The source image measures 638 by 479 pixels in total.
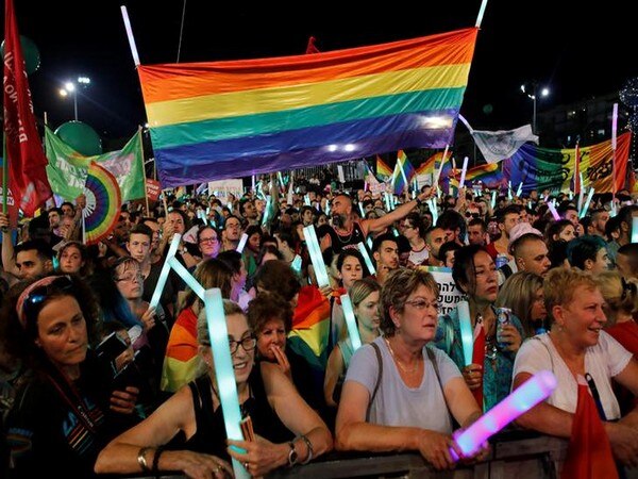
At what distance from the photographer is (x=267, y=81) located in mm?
6008

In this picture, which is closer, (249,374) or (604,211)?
(249,374)

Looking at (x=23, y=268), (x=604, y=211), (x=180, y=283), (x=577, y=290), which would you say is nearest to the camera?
(x=577, y=290)

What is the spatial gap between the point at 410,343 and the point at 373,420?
414mm

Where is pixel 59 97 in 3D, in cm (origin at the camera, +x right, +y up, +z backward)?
(-1614, 881, -3509)

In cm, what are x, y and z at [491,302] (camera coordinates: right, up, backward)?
(126, -46, -412)

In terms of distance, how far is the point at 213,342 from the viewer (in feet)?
6.09

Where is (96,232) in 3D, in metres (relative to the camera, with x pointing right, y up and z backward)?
(-2.70, 0.08, -6.85)

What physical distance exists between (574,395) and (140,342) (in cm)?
289

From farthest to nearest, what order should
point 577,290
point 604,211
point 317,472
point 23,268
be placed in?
point 604,211 > point 23,268 > point 577,290 > point 317,472

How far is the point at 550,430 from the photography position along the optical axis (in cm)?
242

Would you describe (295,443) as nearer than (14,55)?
Yes

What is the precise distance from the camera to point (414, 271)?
9.64 ft

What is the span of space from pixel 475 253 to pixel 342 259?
4.84 feet

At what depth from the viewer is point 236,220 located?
735 centimetres

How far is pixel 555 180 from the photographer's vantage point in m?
15.2

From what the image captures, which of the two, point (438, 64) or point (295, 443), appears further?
point (438, 64)

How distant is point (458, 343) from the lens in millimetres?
3566

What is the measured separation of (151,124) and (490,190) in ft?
58.5

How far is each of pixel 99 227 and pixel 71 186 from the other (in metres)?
3.98

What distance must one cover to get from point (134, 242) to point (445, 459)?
4.30m

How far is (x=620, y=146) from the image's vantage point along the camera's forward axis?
13008mm

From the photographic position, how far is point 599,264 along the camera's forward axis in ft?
16.5
